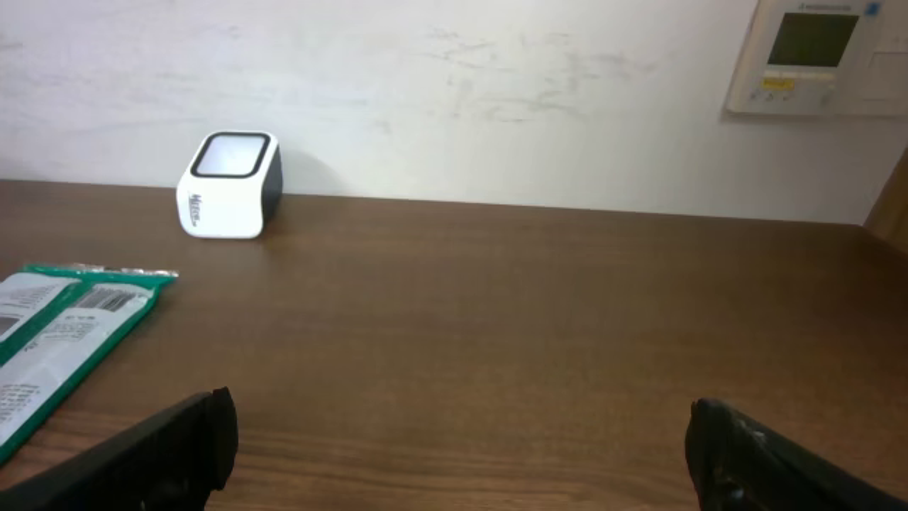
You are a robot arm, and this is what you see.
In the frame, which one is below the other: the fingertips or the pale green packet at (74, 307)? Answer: The fingertips appear below the pale green packet at (74, 307) in the frame.
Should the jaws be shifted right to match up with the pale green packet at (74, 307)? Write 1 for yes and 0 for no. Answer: 0
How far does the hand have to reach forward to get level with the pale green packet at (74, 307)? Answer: That'd be 0.241 meters.
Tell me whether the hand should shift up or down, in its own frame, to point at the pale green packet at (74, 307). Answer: Shift down.
